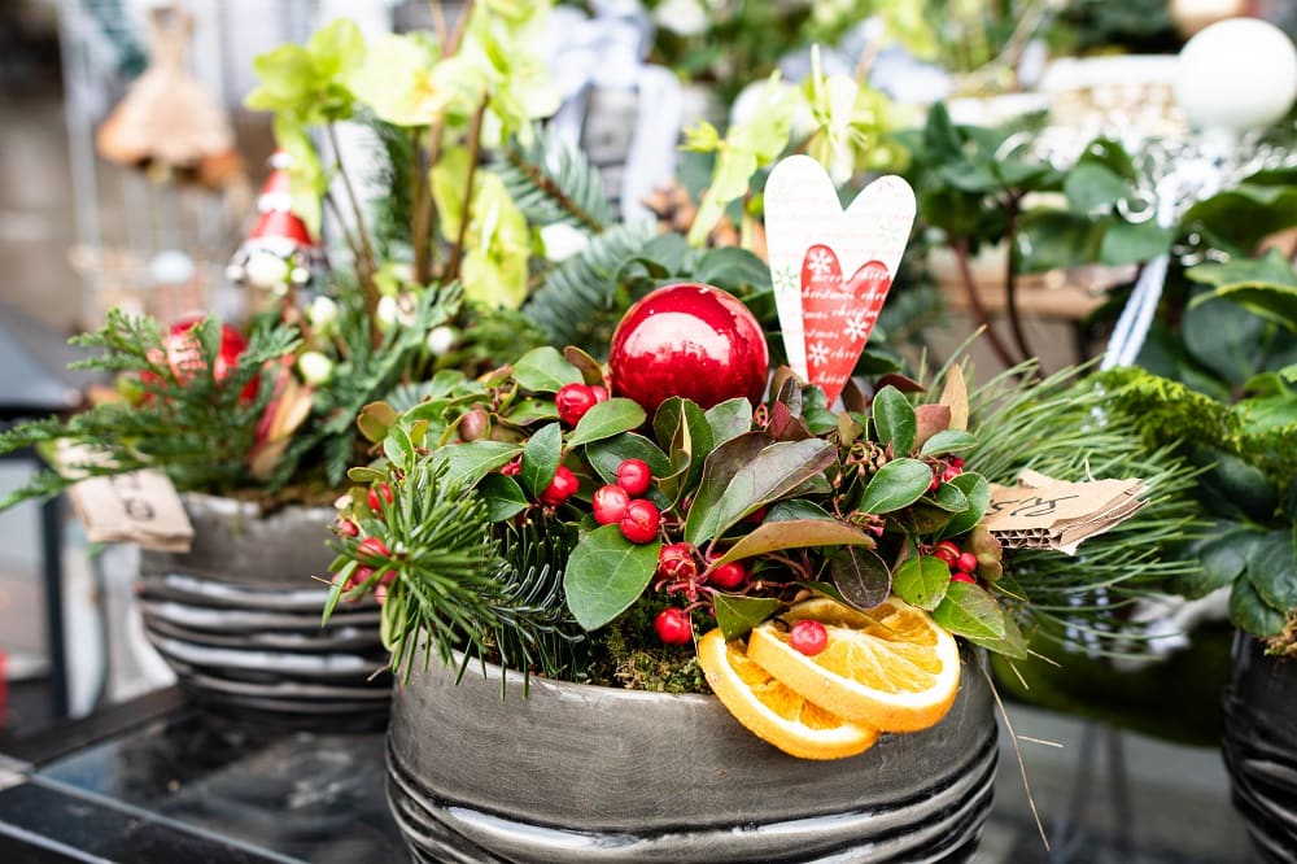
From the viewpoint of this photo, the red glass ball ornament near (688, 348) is 0.542 metres away.
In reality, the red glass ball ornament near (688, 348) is 0.061 metres wide.
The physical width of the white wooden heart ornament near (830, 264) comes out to 0.053 metres.
